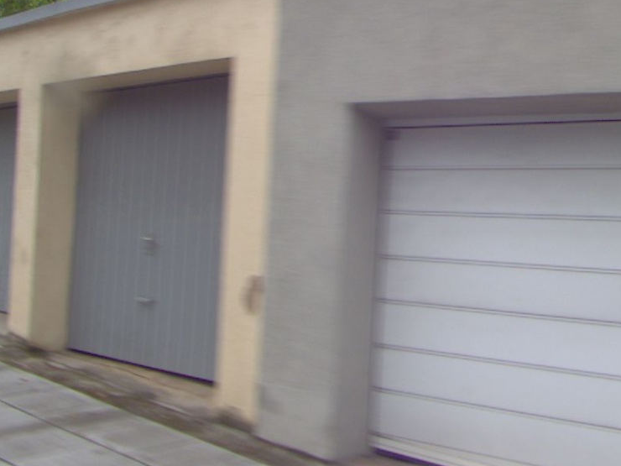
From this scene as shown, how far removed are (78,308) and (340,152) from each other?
3.59 m

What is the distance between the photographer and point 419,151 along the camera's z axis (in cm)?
501

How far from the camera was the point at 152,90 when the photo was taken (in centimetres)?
695

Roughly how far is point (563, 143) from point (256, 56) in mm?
2124

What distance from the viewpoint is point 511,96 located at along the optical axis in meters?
4.15

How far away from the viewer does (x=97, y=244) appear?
7499 millimetres

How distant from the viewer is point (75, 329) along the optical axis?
7.64 meters

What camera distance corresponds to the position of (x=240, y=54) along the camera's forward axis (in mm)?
5624

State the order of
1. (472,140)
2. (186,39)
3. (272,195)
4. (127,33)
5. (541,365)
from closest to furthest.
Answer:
(541,365) < (472,140) < (272,195) < (186,39) < (127,33)

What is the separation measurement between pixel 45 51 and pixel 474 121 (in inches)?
168

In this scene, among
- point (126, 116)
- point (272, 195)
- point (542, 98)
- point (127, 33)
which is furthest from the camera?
point (126, 116)

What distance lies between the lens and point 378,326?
510cm

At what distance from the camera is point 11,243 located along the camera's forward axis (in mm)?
8799

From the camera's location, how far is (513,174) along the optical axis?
4.57 meters

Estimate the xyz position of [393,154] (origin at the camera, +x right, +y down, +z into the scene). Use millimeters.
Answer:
(524, -471, 5135)

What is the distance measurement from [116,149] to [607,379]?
4.64 metres

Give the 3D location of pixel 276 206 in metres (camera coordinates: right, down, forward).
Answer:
(-0.19, -0.16, 5.28)

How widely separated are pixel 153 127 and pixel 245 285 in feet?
6.39

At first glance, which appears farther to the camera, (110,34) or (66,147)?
(66,147)

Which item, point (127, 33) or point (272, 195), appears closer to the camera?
point (272, 195)

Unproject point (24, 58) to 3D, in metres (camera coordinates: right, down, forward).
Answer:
(-2.42, -1.46, 7.85)

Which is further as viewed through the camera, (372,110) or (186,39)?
(186,39)

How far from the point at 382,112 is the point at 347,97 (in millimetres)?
216
